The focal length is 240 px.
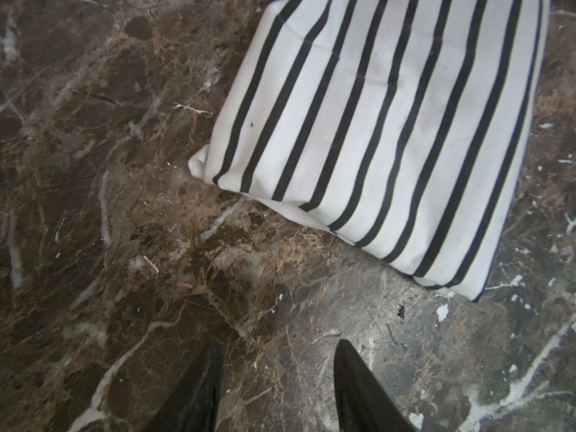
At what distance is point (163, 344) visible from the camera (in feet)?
0.453

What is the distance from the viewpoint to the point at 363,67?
0.140 meters

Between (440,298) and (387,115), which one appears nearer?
(387,115)

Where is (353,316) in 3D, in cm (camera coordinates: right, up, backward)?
(4.1, -5.9, -15.3)

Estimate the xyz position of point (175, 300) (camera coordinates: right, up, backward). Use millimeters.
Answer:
(-67, -47, -141)

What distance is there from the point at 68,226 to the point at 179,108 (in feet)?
0.308

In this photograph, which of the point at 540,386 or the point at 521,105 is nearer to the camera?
the point at 521,105

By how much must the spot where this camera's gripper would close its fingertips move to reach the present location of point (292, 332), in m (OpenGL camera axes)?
(0.006, -0.016, -0.052)

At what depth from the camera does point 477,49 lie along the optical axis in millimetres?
145

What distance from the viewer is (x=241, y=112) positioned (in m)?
0.134

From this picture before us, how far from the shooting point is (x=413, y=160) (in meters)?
0.141

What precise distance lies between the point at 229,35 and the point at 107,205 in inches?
5.06

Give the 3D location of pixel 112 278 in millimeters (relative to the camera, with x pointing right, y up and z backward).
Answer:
(-104, -34, -138)

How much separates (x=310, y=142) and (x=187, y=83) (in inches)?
3.55

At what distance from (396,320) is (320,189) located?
0.306 feet

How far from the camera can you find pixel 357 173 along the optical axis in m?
0.134

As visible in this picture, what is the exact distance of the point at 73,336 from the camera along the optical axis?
133 mm

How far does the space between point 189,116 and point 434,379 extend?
219 millimetres

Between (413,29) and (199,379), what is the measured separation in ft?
0.640

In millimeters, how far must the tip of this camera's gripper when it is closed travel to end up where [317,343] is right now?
62

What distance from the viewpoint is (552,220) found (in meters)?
0.175

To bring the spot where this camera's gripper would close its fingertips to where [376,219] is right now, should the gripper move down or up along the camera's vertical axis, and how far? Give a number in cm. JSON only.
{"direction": "up", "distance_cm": 4.8}

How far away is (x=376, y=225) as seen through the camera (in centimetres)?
13.7

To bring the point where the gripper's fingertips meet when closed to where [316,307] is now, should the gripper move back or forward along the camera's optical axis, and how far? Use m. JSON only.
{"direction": "forward", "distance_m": 0.055}

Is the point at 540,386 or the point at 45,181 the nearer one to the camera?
the point at 45,181
